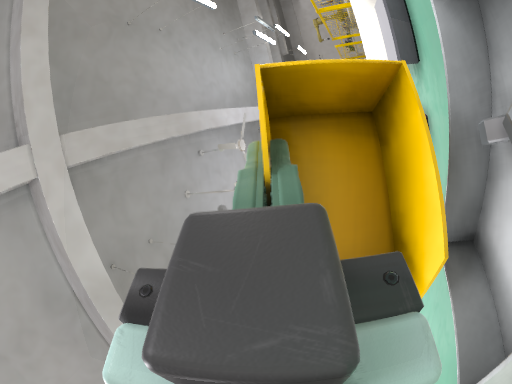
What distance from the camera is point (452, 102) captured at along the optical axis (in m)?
0.12

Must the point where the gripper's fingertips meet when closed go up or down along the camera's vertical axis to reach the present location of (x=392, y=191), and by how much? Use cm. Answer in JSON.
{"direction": "down", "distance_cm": 2.8}

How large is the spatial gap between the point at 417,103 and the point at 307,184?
4.09 inches

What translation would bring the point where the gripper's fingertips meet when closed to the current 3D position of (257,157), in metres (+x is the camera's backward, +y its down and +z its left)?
(0.025, 0.008, 0.008)

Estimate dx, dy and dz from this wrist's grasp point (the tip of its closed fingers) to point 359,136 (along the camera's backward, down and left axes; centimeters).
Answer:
(-2.6, -1.9, -8.0)

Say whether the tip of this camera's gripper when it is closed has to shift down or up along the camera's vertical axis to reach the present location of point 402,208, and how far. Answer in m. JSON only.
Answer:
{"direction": "down", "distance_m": 0.040}

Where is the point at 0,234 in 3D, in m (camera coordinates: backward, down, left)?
(-1.498, 0.438, 2.632)

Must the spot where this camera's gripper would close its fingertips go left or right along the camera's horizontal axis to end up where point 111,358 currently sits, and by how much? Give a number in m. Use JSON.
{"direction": "left", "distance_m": 0.044}

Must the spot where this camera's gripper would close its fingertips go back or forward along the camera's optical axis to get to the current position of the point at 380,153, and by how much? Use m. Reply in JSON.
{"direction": "forward", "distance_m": 0.022}

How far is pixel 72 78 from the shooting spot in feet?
7.50

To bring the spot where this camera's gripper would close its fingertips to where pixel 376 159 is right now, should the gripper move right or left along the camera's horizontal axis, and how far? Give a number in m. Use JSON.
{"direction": "right", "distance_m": 0.093}

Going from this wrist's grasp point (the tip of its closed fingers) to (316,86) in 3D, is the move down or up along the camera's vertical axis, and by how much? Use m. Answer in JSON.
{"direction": "up", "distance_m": 0.046}

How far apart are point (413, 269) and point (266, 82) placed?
16.3 centimetres

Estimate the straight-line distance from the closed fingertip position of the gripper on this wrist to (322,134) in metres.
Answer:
0.06

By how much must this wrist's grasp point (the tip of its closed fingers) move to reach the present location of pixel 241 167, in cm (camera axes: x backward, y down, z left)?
(-588.1, -58.1, 36.9)

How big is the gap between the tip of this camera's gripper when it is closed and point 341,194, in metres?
0.07

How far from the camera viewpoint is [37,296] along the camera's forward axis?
5.816 ft

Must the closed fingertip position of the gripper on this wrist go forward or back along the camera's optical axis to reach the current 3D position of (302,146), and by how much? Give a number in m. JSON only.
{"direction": "forward", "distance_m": 0.031}

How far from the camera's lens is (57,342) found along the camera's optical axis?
1.83 m

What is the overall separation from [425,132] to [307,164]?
98 millimetres
